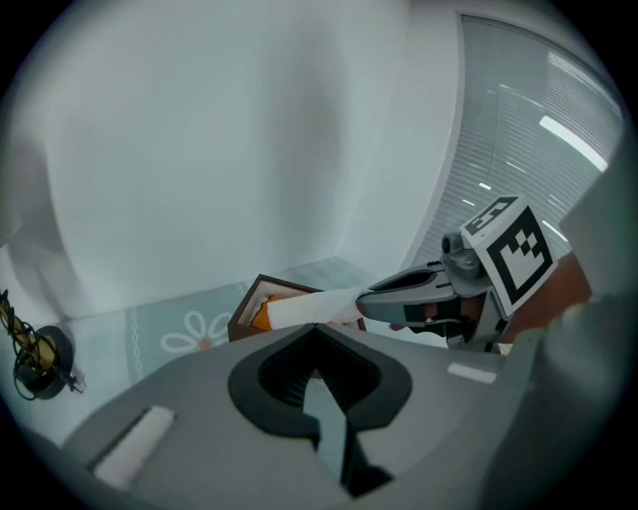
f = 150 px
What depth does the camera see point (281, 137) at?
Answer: 27.0 centimeters.
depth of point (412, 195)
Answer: 48.4 centimeters.
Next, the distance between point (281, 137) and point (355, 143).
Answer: 29.2 centimeters.
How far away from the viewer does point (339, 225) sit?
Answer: 60.4 centimeters.
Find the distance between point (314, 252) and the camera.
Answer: 56.6 centimeters.
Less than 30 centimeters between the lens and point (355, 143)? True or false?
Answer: False.
